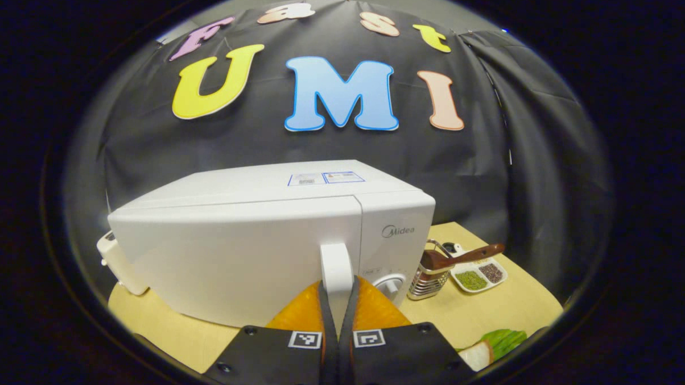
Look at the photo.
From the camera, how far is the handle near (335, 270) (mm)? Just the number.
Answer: 115
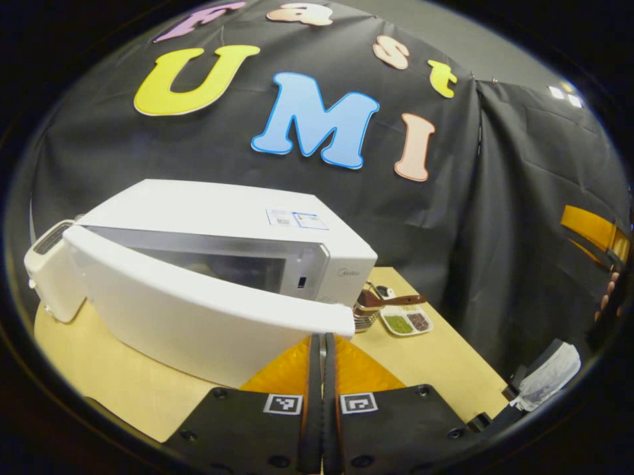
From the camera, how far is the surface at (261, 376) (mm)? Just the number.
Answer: 85
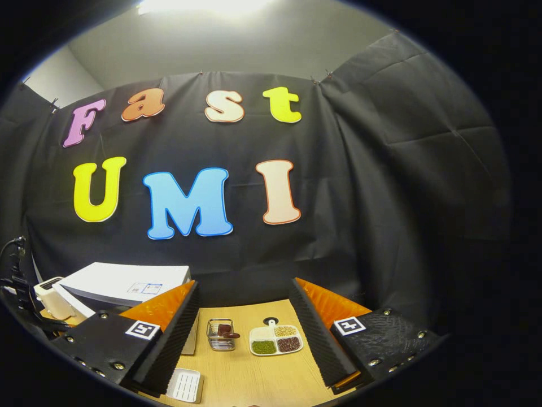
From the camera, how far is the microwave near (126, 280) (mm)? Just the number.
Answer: 351
